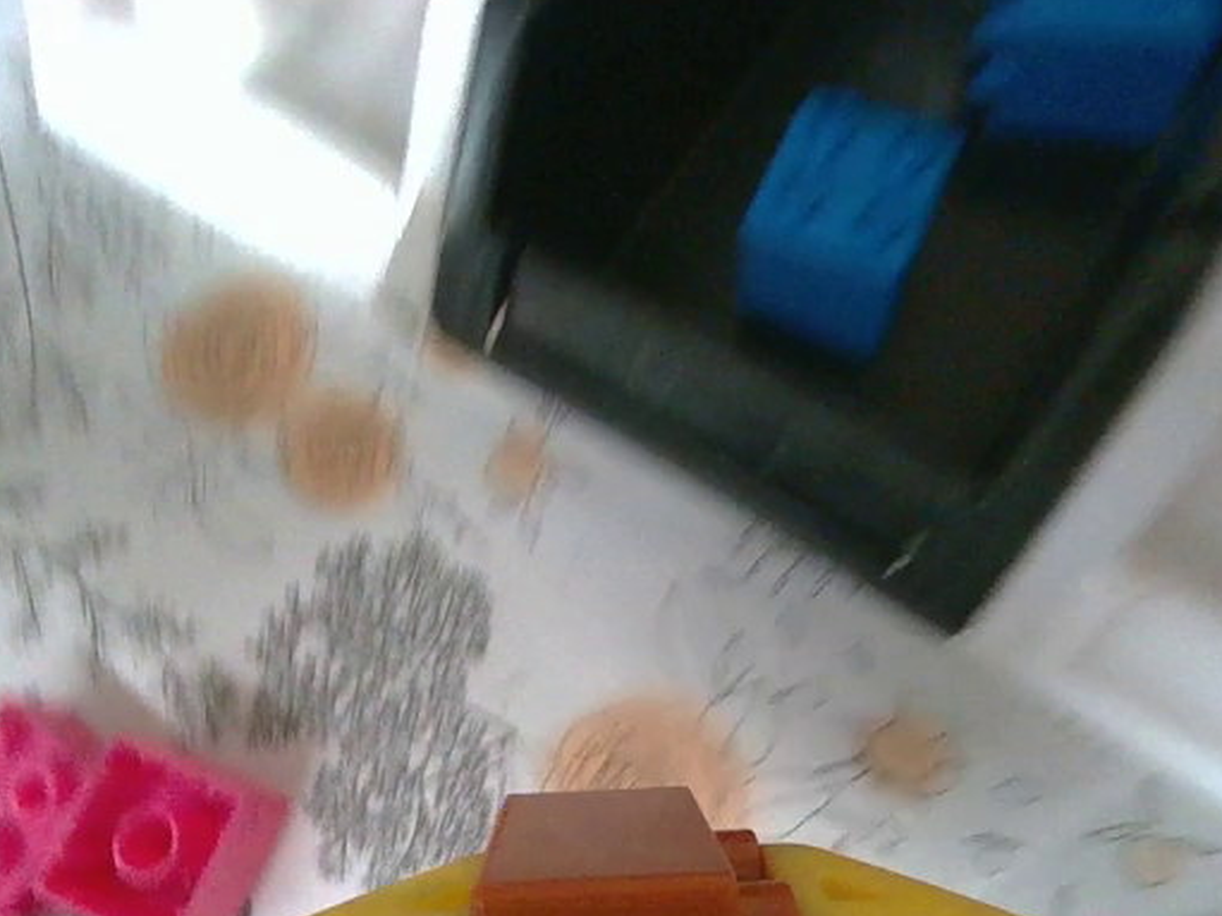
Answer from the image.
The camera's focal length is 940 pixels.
Prompt: Given a maximum jaw aperture of 80 millimetres, is the blue lego at (847,194) too wide to be grasped between the jaws? Write 1 for yes and 0 for no.
Response: 0

Prompt: The blue lego at (847,194): which way does the black tray at (634,92) have to move to get there, right or left?
Response: right

